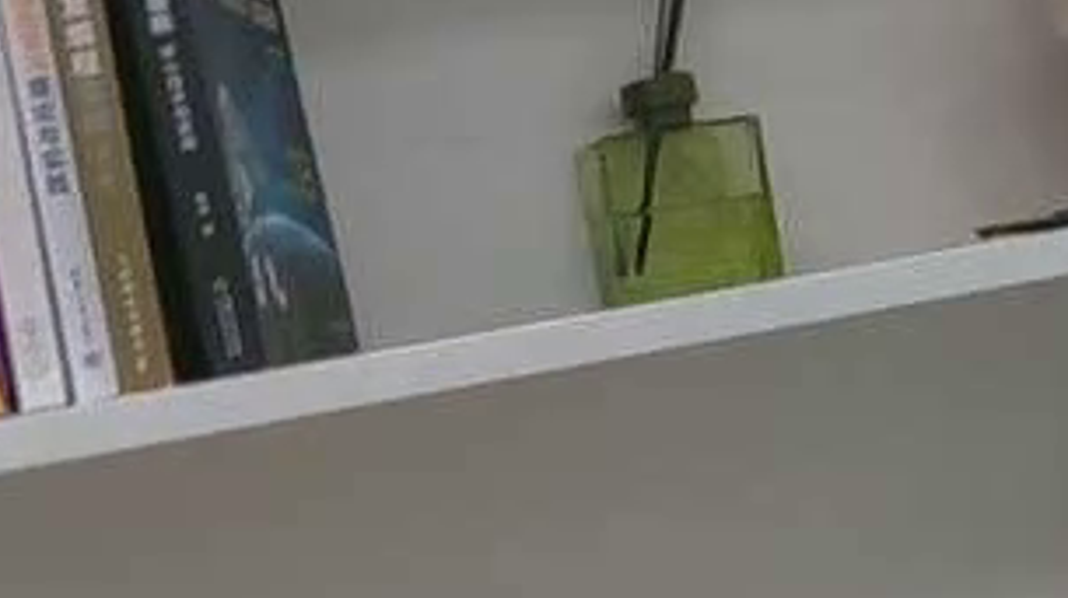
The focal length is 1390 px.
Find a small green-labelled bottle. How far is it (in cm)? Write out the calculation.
Position in the image: (681, 218)
Opposite edges: (582, 200), (764, 167)
Apparent size = √((764 - 582)² + (200 - 167)²) = 185 px
True size ≈ 9.7 cm
Distance = focal length × true size / apparent size = 1390 × 9.7 / 185 = 72.9 cm
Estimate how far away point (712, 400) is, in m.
0.762
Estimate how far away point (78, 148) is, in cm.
51.4
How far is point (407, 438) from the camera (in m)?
0.730
